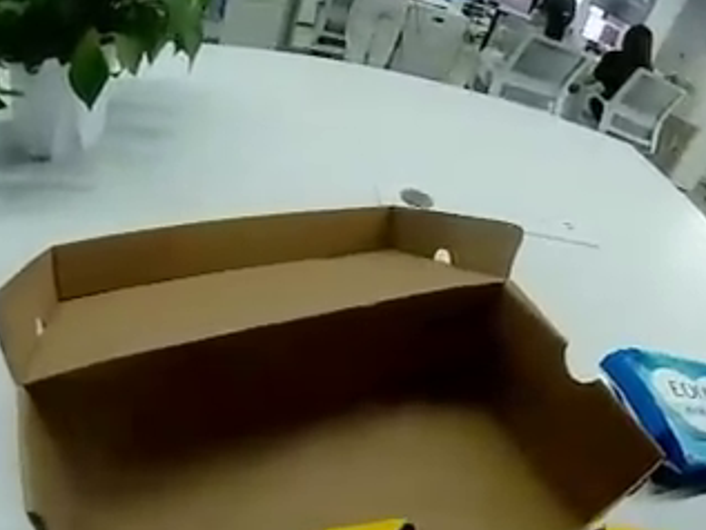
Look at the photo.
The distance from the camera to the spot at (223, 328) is 22.7 cm.
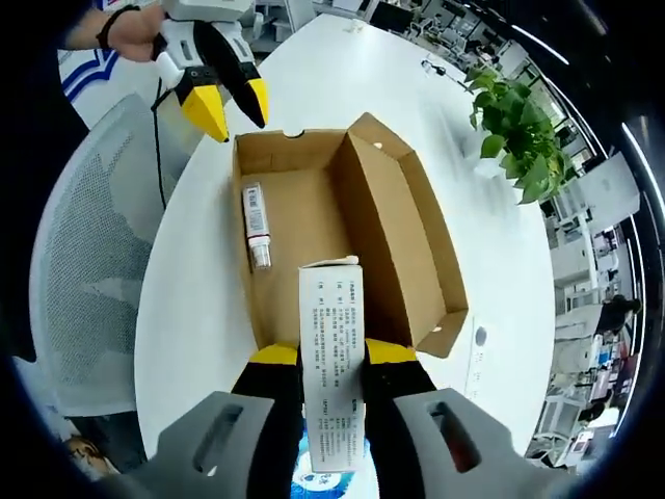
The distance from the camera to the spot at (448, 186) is 43.7 cm.
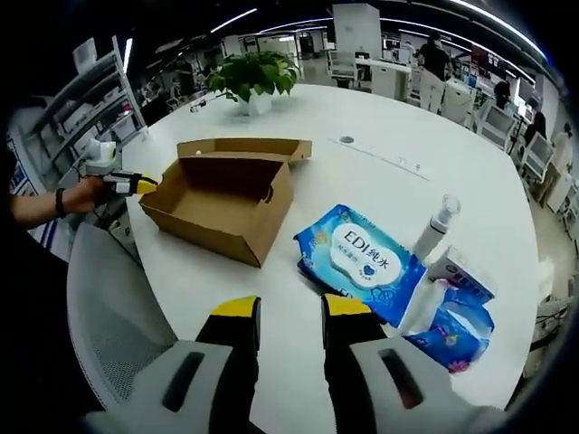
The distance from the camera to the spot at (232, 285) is 27.7 cm.
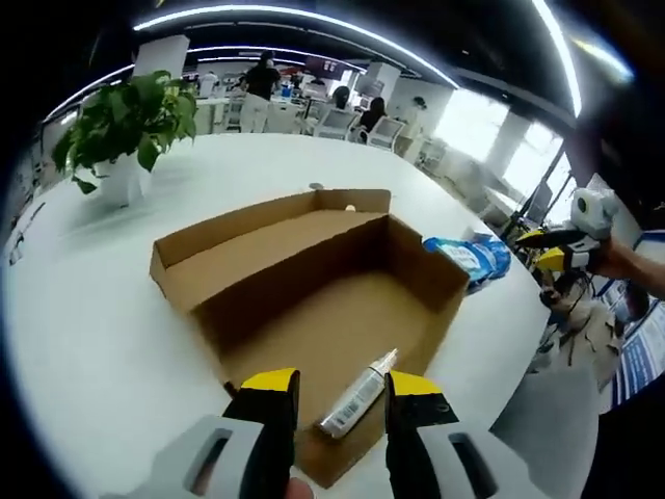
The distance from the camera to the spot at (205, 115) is 180.1 cm.
